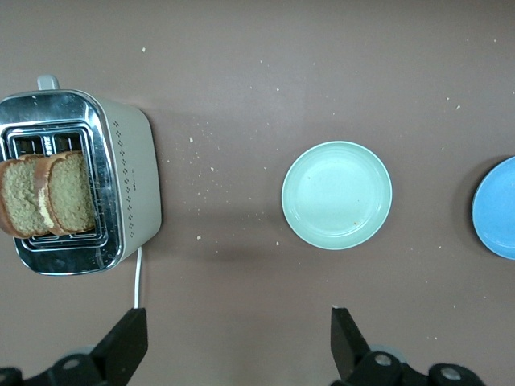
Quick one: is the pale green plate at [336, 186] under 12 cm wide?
no
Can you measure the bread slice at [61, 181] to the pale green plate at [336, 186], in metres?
It comes to 0.432 m.
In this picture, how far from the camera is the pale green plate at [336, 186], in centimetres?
It's about 57.6 cm away.
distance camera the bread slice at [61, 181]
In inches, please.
Approximately 15.0 in.
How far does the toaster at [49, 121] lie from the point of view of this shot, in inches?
The toaster at [49, 121] sits about 15.5 in away.
